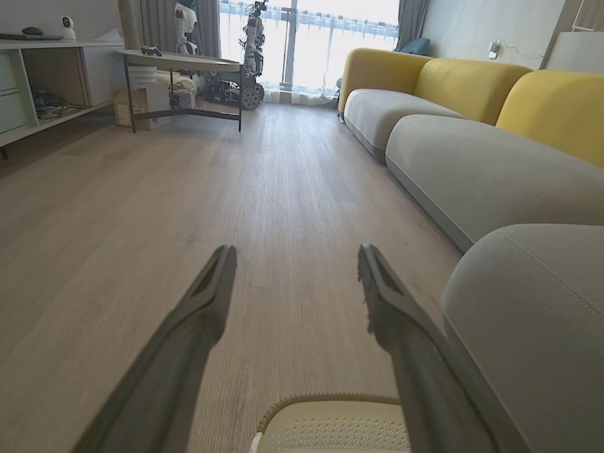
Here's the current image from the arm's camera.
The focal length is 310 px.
From where the picture was taken, the small table at x=180, y=63 is about 180.5 cm away.
Of the spot at pixel x=516, y=195 and the spot at pixel x=343, y=404, the one sitting further away is the spot at pixel x=516, y=195.
Of the spot at pixel x=374, y=194 and the spot at pixel x=558, y=277, the more remote from the camera is the spot at pixel x=374, y=194.
